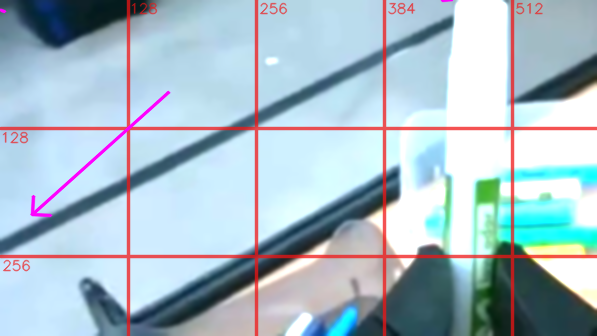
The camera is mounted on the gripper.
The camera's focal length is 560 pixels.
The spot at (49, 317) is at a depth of 5.2ft.
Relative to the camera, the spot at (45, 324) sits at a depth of 5.1ft.
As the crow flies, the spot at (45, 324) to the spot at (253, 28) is 4.6ft.
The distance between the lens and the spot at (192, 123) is 6.8ft.
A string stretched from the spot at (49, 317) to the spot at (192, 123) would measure 2.6ft.
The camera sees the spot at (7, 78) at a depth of 8.3ft.
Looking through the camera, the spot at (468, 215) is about 0.3ft away.
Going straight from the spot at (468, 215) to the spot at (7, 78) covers 9.0ft.
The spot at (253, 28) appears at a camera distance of 8.1ft.
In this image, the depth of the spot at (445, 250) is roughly 0.3ft.
